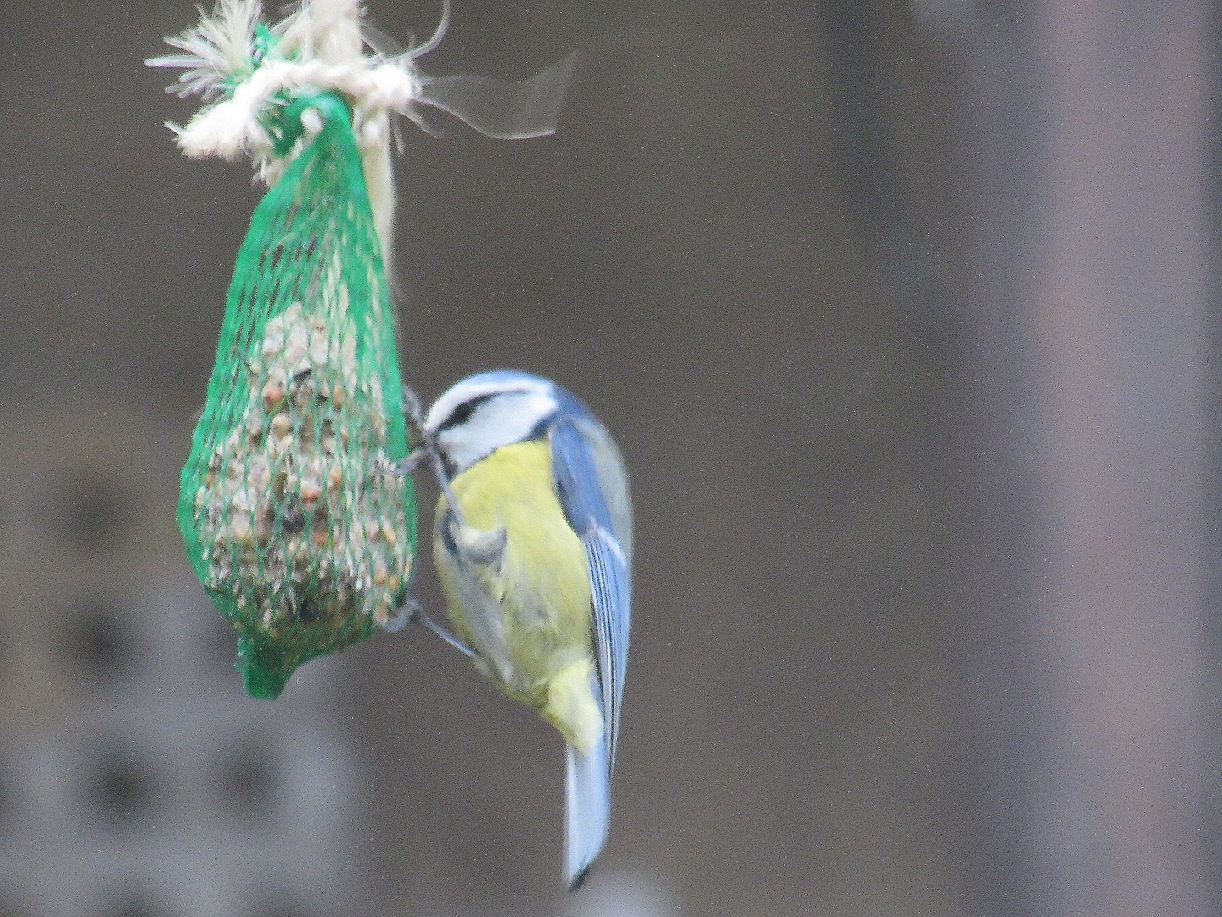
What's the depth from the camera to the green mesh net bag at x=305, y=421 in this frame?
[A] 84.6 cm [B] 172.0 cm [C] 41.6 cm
C
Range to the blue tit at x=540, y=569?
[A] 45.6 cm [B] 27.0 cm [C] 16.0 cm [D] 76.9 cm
A
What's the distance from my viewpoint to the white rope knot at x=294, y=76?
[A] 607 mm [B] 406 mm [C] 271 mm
B
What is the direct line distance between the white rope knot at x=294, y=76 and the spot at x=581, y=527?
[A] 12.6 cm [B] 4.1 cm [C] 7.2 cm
A
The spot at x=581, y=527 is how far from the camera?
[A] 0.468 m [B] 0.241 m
A
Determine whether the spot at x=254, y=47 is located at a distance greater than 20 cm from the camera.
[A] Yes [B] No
A
